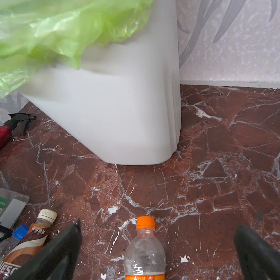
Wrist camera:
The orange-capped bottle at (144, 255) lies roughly 16 centimeters from the fingertips.
